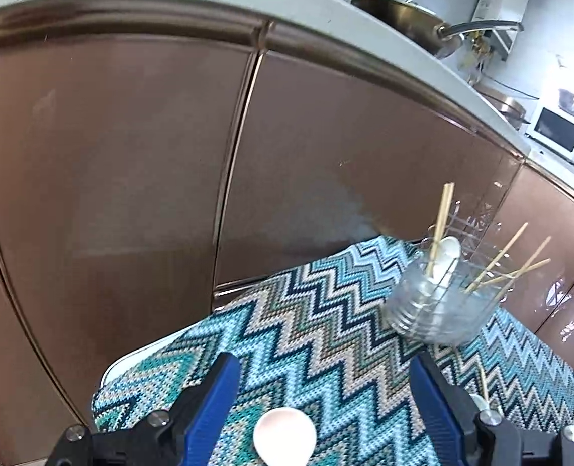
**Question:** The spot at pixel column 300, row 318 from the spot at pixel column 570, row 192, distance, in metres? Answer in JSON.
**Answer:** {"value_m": 1.142}

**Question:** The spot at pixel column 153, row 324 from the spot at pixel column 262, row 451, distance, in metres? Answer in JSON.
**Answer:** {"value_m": 0.244}

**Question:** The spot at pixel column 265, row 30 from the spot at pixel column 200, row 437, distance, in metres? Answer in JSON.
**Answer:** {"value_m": 0.303}

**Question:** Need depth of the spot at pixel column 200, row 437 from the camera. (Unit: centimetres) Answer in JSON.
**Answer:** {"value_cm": 7.1}

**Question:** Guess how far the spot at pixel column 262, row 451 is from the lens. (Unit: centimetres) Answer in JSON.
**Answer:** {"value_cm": 18.7}

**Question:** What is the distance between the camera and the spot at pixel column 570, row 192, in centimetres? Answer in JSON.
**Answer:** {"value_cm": 77.6}

